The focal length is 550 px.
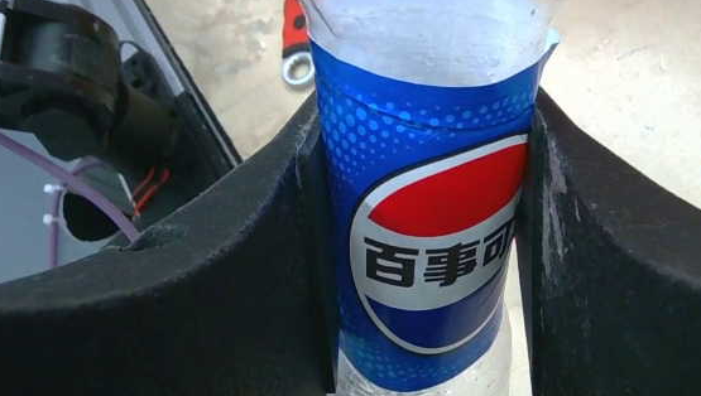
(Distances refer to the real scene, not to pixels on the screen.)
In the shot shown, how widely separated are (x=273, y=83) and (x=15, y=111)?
0.209m

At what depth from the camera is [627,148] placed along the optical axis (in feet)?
1.199

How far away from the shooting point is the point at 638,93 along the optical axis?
38.0cm

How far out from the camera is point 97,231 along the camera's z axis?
47.3 cm

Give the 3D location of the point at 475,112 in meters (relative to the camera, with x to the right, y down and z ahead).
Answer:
(0.023, -0.015, 0.096)

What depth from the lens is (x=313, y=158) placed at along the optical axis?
0.106m

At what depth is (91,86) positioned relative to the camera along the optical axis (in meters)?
0.377

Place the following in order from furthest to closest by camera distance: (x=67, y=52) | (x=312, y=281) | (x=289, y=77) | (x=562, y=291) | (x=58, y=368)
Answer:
(x=289, y=77), (x=67, y=52), (x=312, y=281), (x=562, y=291), (x=58, y=368)

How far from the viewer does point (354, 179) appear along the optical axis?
4.28 inches

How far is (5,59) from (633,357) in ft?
1.303

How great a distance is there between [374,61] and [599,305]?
5.5 cm

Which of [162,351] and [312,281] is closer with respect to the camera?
[162,351]

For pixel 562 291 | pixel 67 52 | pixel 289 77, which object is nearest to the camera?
pixel 562 291

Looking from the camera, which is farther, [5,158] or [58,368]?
[5,158]

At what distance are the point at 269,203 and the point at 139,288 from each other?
0.103 feet

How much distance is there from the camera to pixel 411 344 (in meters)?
0.127

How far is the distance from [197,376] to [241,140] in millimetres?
440

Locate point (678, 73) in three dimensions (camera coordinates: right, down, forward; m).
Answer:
(0.242, -0.092, 0.375)

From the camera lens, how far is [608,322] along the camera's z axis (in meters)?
0.064

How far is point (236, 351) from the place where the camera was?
0.246 feet

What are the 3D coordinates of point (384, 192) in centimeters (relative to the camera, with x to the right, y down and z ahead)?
(0.7, -0.1, 10.6)
